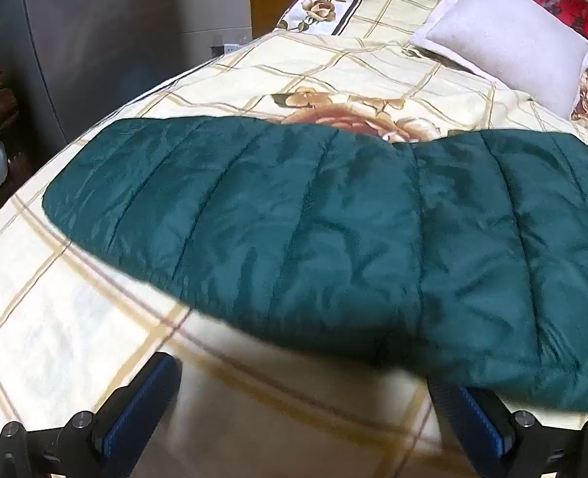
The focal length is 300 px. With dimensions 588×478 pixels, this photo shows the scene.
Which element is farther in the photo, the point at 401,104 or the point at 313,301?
the point at 401,104

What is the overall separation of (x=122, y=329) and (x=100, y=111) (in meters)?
1.012

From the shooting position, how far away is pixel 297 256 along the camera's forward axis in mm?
114

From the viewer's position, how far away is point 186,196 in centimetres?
14.1

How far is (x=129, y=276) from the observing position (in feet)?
0.459

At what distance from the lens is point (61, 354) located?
0.355ft

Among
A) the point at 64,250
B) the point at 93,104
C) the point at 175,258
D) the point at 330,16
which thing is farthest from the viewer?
the point at 93,104

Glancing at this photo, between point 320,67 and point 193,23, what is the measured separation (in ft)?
3.925

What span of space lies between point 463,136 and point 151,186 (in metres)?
0.185

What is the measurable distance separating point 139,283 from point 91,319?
0.106ft

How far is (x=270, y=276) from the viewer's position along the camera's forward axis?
110mm

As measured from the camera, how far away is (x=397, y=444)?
8.5 cm

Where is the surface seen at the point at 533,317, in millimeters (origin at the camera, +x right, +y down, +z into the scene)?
(84, 25, 78)

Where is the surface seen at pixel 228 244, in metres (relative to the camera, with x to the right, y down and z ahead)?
(-0.027, 0.002, 0.121)

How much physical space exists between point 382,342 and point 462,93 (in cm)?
35.8

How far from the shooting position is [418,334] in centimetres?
8.7

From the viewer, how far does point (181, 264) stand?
0.121 metres

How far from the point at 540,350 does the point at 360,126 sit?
216 millimetres

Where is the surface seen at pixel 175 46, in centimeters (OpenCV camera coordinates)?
(-50.2, -82.9, 101.3)

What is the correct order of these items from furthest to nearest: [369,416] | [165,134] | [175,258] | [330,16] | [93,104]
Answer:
[93,104] > [330,16] > [165,134] > [175,258] > [369,416]

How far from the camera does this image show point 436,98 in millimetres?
287

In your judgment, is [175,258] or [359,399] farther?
[175,258]
